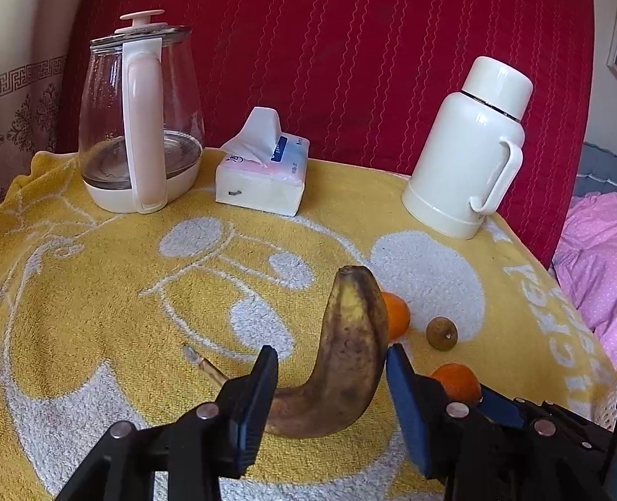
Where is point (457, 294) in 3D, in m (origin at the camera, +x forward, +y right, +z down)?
(0.280, 0.151, 0.043)

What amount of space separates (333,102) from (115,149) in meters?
0.561

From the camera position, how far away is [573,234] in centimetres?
96.6

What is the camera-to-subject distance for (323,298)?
240 millimetres

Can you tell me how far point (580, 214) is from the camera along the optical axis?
3.224 feet

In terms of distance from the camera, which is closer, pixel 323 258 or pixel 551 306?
pixel 323 258

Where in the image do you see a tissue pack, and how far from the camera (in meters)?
(262, 176), 0.300 meters

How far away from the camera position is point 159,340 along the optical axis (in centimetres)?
18.3

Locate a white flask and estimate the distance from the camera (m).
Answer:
(472, 146), 0.308 m

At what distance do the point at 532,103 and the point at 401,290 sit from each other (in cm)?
94.3

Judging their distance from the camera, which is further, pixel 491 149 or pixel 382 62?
pixel 382 62

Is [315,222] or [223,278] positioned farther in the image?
[315,222]

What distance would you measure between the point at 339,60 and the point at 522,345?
0.701 meters

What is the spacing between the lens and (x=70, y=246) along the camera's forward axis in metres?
0.218

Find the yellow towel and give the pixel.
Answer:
(62, 295)

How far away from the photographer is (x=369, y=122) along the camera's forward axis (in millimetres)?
711

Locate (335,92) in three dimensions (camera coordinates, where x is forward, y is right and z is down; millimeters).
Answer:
(667, 60, -387)

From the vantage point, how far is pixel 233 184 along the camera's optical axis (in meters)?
0.305

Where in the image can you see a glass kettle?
(141, 122)

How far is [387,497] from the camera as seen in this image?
0.129 meters

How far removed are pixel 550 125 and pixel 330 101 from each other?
0.785 meters
